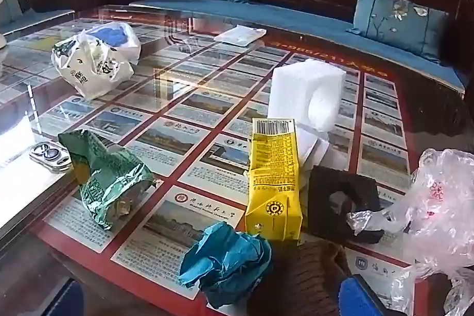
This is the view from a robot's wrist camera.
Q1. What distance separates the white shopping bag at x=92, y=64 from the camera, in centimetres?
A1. 42 centimetres

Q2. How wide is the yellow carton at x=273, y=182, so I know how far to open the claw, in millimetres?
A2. 39 millimetres

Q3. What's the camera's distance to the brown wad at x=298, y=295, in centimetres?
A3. 18 centimetres

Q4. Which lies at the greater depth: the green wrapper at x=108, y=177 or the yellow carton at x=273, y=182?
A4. the green wrapper

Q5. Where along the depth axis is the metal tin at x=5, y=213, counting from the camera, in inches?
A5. 9 inches

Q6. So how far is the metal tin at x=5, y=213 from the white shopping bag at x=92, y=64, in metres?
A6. 0.28 metres

